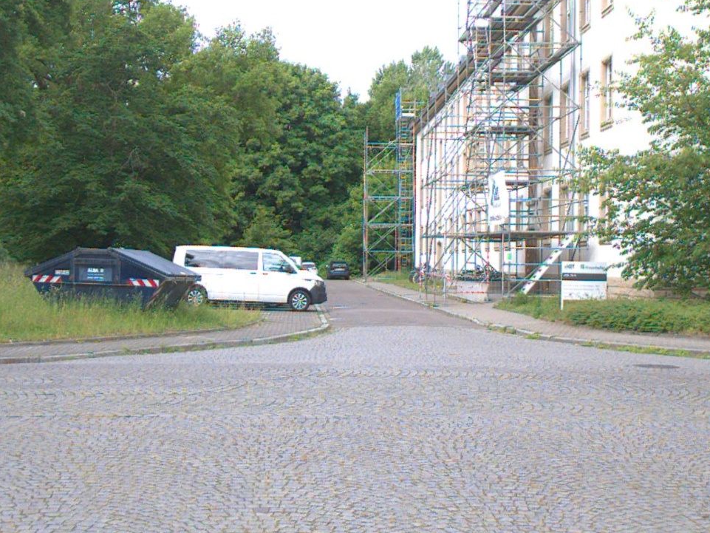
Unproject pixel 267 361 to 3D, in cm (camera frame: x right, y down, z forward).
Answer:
(-129, 135, 1768)

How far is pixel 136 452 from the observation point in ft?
31.2

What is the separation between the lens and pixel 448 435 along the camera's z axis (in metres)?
10.4

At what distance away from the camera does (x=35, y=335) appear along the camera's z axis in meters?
22.0

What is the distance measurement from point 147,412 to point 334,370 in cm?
447

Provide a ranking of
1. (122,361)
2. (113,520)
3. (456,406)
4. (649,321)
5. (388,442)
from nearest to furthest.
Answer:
(113,520)
(388,442)
(456,406)
(122,361)
(649,321)

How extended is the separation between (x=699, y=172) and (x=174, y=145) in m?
31.4

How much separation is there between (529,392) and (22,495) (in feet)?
24.9

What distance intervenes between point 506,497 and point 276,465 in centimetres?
188

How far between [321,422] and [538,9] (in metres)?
40.4

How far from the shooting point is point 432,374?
15.9 m

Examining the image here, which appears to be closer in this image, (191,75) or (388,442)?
(388,442)

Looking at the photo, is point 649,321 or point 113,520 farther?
point 649,321

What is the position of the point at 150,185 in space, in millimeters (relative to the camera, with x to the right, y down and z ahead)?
(-9589, -3595, 55640)

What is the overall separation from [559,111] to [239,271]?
14.2 m

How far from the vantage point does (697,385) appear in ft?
49.2

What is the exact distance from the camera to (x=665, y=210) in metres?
28.2

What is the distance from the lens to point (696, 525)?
709 cm

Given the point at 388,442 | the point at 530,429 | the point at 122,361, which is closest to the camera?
the point at 388,442

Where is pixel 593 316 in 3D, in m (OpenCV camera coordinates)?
(5.61, 1.13, 28.26)

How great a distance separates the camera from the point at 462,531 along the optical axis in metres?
6.77

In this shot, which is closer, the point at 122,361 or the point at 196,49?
the point at 122,361

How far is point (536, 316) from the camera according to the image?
32410 millimetres
